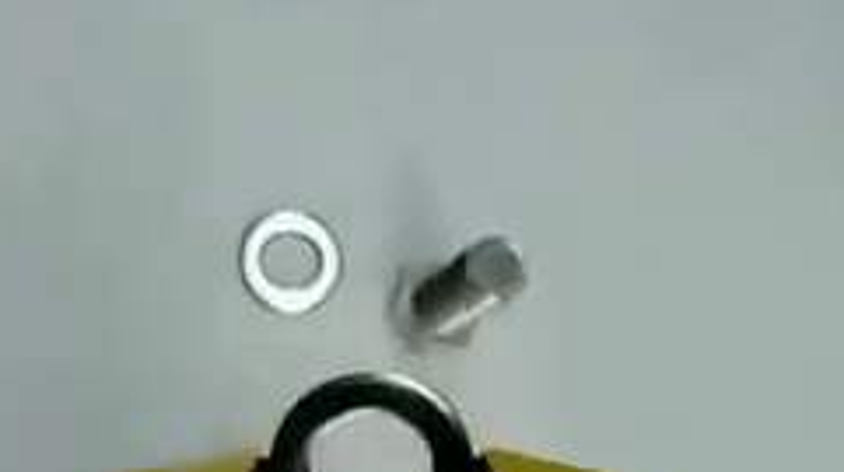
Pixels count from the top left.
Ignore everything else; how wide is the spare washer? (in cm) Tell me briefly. Around 3.7 centimeters across.
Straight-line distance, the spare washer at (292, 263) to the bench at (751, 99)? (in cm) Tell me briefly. Approximately 24.1 centimeters.
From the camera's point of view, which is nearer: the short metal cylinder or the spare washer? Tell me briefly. The short metal cylinder is in front.
